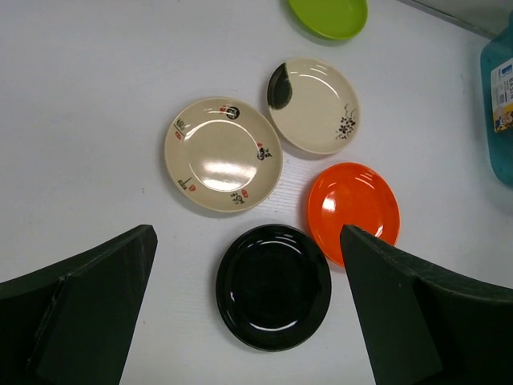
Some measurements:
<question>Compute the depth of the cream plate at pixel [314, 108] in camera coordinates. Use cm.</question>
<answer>46.6 centimeters</answer>
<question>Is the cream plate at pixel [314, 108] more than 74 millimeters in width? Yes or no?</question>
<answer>yes</answer>
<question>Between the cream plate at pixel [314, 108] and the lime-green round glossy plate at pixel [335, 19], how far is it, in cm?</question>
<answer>17.0 centimeters</answer>
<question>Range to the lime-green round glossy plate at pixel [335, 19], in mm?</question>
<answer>510 millimeters</answer>
